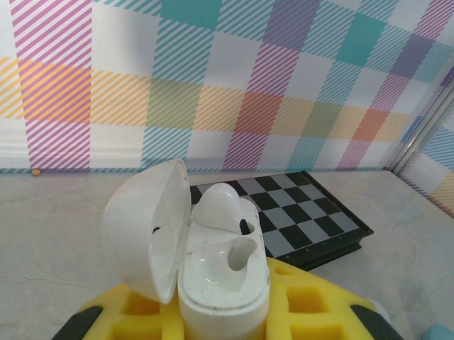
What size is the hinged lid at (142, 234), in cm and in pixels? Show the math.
Actual size: about 3.2 cm
Opposite edges: (132, 289), (157, 165)
Size in the image = sqrt((157 - 132)^2 + (289 - 165)^2) = 126 px
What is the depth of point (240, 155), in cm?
61.0
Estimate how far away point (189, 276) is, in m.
0.060
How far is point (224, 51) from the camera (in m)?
0.461
